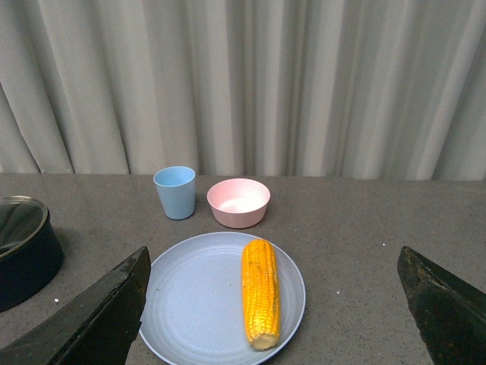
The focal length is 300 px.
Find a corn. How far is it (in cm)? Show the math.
Position in the image: (260, 288)
Opposite edges: (242, 295), (278, 293)
Span in pixels = sqrt((278 - 242)**2 + (295 - 293)**2) = 36 px
Physical span ~ 4.6 cm
Distance from the camera = focal length * physical span / span in pixels = 300 * 4.6 / 36 = 38.3 cm
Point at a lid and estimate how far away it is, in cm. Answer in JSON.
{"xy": [24, 216], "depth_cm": 50.6}
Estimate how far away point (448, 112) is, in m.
0.621
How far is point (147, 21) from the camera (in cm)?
55.9
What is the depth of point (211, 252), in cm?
48.5
